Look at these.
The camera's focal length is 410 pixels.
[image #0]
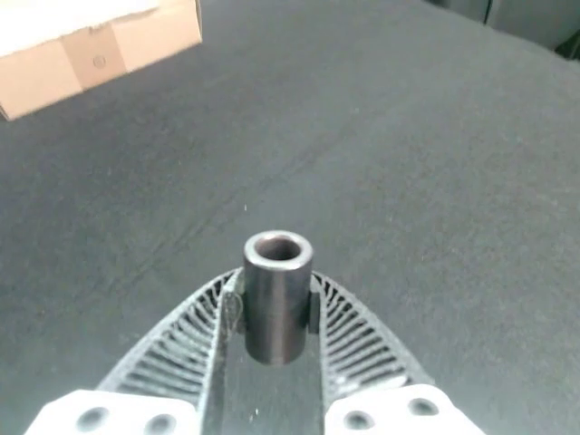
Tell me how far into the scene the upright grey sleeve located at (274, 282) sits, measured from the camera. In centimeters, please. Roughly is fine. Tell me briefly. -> Somewhere near 11 cm.
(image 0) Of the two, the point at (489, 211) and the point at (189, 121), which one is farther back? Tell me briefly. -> That's the point at (189, 121).
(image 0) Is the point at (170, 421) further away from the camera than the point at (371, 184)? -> No.
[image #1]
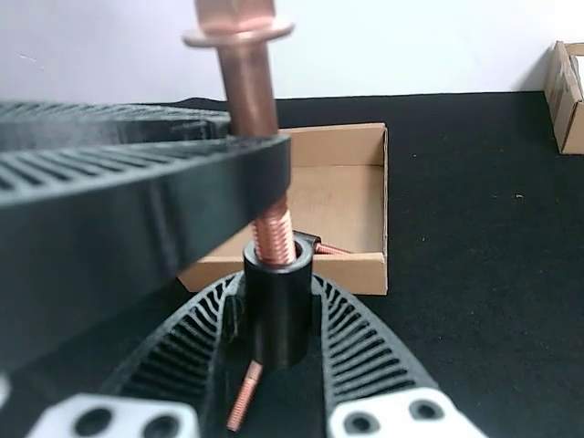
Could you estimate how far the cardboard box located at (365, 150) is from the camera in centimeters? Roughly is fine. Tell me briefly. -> The cardboard box located at (365, 150) sits about 38 cm away.
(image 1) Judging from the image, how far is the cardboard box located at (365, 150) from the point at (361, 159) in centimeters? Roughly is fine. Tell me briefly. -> ~1 cm
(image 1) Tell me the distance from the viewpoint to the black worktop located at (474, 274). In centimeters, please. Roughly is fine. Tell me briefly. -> It's about 30 cm away.
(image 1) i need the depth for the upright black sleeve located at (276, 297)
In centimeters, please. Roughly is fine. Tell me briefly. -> It's roughly 11 cm from the lens.
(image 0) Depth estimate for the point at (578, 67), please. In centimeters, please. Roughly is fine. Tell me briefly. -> I'd say 38 cm.
